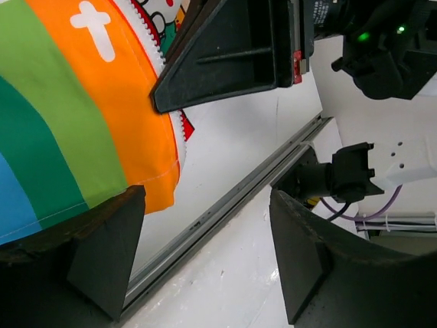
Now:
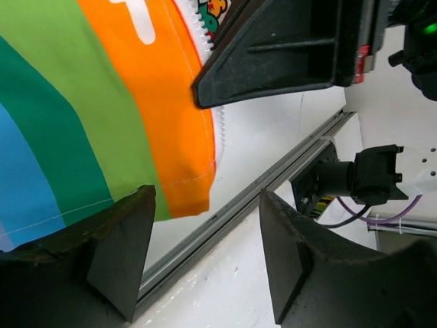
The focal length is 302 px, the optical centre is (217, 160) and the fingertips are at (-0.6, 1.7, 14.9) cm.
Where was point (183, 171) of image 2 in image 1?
[147, 171]
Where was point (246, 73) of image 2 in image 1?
[197, 82]
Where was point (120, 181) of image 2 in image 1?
[92, 183]
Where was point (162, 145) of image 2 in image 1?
[128, 147]
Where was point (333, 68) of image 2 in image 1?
[274, 72]
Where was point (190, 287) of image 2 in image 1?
[176, 291]
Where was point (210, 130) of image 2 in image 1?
[170, 133]
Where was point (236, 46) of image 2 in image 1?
[184, 59]
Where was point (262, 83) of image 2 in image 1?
[213, 89]
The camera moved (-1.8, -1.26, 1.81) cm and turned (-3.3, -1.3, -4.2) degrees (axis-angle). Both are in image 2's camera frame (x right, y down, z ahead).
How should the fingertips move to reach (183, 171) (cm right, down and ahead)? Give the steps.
Match in image 1: (147, 171)
Lens distortion: small
Without the rotation = (147, 171) rotated by (3.3, 1.3, 4.2) degrees = (154, 149)
Parallax in x = 154 − 183 = -29 px
Pixels from centre = 154 − 217 = -63 px
Depth = (focal length × move right − pixels from centre × move ahead) ÷ parallax = (302 × (-1.8) − (-63) × 1.81) ÷ (-29) = (-543.6 − (-114.03)) ÷ (-29) = -429.57 ÷ (-29) = 14.8 cm
Right of the camera = (x − centre x) × depth ÷ focal length = (183 − 217) × 14.8 ÷ 302 = -1.7 cm
Down from the camera = (y − centre y) × depth ÷ focal length = (171 − 160) × 14.8 ÷ 302 = 0.5 cm
From the fingertips = (right, down, depth) − fingertips = (-1.7, 0.5, 14.8) − (-0.6, 1.7, 14.9) = (-1.1, -1.2, -0.1) cm
Would the fingertips close on that exact spot? maybe
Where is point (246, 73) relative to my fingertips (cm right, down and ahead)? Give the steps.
Match in image 1: (197, 82)
Lens distortion: small
Without the rotation = (197, 82) rotated by (3.3, 1.3, 4.2) degrees = (210, 62)
Parallax in x = 210 − 246 = -36 px
Pixels from centre = 210 − 217 = -7 px
Depth = (focal length × move right − pixels from centre × move ahead) ÷ parallax = (302 × (-1.8) − (-7) × 1.81) ÷ (-36) = (-543.6 − (-12.67)) ÷ (-36) = -530.93 ÷ (-36) = 14.7 cm
Right of the camera = (x − centre x) × depth ÷ focal length = (246 − 217) × 14.7 ÷ 302 = 1.4 cm
Down from the camera = (y − centre y) × depth ÷ focal length = (73 − 160) × 14.7 ÷ 302 = -4.2 cm
From the fingertips = (right, down, depth) − fingertips = (1.4, -4.2, 14.7) − (-0.6, 1.7, 14.9) = (2.0, -5.9, -0.2) cm
Would the fingertips close on that exact spot? no
